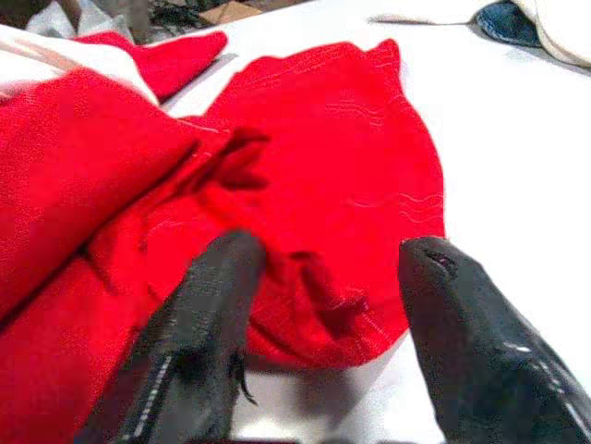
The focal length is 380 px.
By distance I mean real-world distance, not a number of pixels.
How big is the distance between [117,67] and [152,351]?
142mm

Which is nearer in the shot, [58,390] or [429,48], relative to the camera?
[58,390]

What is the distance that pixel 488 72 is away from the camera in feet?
0.970

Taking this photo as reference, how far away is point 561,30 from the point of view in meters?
0.303

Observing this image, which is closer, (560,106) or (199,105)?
(560,106)

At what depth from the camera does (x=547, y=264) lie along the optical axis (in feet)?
0.507

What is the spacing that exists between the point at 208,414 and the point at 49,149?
0.090m

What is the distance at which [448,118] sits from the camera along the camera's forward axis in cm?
24.8

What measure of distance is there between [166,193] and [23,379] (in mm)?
67

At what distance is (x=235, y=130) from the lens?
15.0 centimetres

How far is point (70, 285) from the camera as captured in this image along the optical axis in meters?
0.114

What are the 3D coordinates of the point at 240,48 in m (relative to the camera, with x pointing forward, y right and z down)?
(0.415, -0.064, -0.190)

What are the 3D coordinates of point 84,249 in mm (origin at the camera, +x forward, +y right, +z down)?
(122, -69, 9)

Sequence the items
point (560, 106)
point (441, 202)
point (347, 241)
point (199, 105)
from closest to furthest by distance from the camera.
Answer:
point (347, 241) → point (441, 202) → point (560, 106) → point (199, 105)

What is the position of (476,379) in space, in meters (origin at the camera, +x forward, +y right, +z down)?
(0.063, 0.030, 0.026)

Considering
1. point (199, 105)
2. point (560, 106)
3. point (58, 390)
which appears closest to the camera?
point (58, 390)

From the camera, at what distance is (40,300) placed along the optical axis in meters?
0.108

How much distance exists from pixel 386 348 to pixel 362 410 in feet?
0.068

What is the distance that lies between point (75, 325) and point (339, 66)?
0.815 feet

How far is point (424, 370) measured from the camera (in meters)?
0.085

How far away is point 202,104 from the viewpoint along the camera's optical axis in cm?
31.6

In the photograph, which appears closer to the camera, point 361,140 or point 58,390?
point 58,390

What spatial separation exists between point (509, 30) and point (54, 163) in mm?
391
